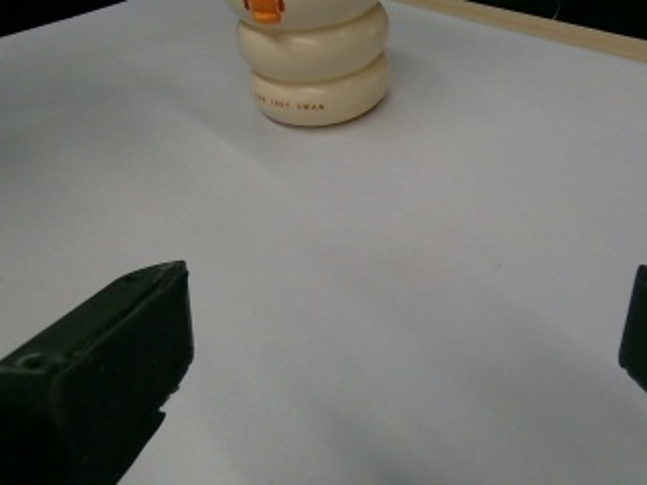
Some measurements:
| the spot at pixel (500, 376) distance from viewpoint | 0.16 m |
| the holder at (318, 61) depth value | 0.27 m |
| distance camera to the spot at pixel (550, 237) | 0.21 m |
| depth order the spot at pixel (348, 443) vs the spot at pixel (185, 93) - farther | the spot at pixel (185, 93) |
| the spot at pixel (11, 263) z distance from camera | 0.26 m |
| measured depth of the spot at pixel (17, 152) | 0.34 m |
